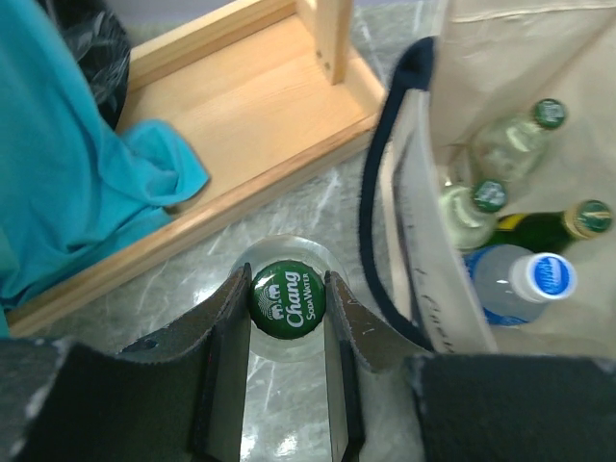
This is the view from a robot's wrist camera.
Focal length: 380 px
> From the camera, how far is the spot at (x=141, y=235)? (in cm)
The depth is 41.7 cm.
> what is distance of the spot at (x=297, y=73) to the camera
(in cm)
Depth: 49.7 cm.
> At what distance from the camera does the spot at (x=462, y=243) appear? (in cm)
That's 32.9 cm.
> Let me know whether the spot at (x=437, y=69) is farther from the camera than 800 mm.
Nope
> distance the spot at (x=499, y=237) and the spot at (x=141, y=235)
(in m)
It's about 0.369 m.
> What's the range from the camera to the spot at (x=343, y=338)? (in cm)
Roughly 8.7 cm.
